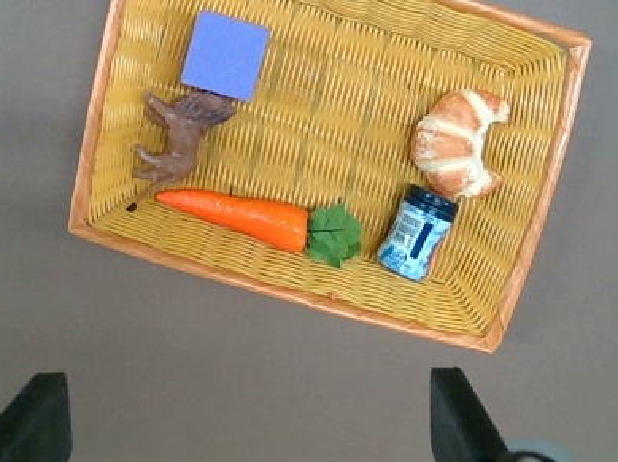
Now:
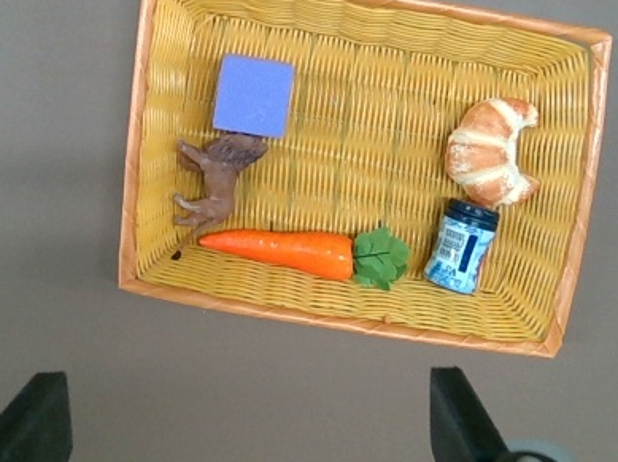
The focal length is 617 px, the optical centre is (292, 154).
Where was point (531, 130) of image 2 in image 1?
[501, 127]
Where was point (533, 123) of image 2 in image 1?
[503, 119]
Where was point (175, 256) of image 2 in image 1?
[130, 208]
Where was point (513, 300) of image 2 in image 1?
[462, 293]
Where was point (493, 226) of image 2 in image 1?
[450, 216]
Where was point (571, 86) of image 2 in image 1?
[545, 87]
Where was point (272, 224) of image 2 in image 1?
[232, 188]
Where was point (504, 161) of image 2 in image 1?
[469, 153]
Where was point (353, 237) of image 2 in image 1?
[310, 211]
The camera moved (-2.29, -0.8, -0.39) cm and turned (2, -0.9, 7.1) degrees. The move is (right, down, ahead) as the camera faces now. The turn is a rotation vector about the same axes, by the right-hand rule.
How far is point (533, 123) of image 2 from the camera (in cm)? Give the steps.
In image 1: (503, 119)
Lens distortion: small
Without the rotation = (503, 119) rotated by (-2, 0.9, -7.1) degrees = (509, 114)
Disparity in x = 509 - 533 = -24 px
Pixels from centre = 509 - 292 = 217 px
Depth = (focal length * move right - pixels from centre * move ahead) / disparity = (617 * (-2.29) - 217 * (-0.39)) / (-24) = (-1412.93 - (-84.63)) / (-24) = -1328.3 / (-24) = 55.3 cm
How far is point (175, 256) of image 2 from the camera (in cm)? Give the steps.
In image 1: (130, 208)
Lens distortion: small
Without the rotation = (130, 208) rotated by (-2, 0.9, -7.1) degrees = (149, 249)
Disparity in x = 149 - 175 = -26 px
Pixels from centre = 149 - 292 = -143 px
Depth = (focal length * move right - pixels from centre * move ahead) / disparity = (617 * (-2.29) - (-143) * (-0.39)) / (-26) = (-1412.93 - 55.77) / (-26) = -1468.7 / (-26) = 56.5 cm
